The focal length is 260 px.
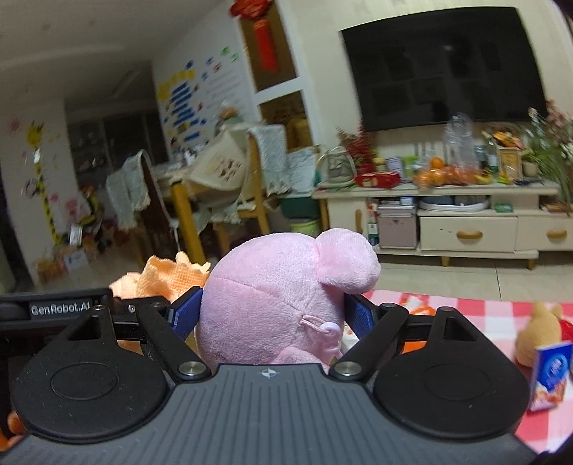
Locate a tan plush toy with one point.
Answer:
(537, 333)

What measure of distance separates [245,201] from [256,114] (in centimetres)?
74.7

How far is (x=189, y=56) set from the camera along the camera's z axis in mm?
2229

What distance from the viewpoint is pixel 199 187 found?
1.608 meters

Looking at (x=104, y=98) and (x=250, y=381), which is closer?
(x=250, y=381)

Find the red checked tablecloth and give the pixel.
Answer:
(454,302)

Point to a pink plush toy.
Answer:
[272, 297]

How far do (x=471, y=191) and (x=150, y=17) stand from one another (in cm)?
281.1

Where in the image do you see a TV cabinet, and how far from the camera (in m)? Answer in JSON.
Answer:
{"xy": [466, 221], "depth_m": 0.976}

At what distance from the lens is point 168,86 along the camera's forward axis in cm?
259.6

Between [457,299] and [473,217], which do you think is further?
[473,217]

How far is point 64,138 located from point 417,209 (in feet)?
13.634

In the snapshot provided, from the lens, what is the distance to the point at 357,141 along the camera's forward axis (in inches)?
57.12

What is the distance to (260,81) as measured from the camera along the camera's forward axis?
179.9 cm

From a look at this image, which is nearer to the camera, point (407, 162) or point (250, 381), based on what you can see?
point (250, 381)

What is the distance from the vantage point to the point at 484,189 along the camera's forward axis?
0.891 meters

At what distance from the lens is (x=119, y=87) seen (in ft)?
10.212

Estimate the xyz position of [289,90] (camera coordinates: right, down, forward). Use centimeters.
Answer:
(11.8, -93.2, 167.8)

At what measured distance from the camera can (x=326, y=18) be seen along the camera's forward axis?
130.8 centimetres

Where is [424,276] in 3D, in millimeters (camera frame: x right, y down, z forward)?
(720, 238, 1105)

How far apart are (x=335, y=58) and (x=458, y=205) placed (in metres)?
1.115
